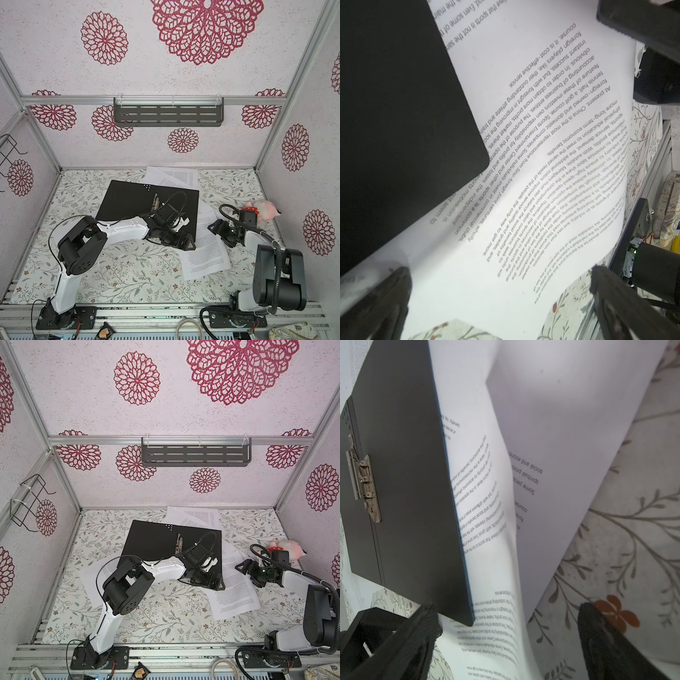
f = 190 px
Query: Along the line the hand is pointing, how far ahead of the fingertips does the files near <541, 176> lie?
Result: 68 mm
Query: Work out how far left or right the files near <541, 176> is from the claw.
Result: 31 mm to the right
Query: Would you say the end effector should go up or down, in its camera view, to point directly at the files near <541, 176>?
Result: up
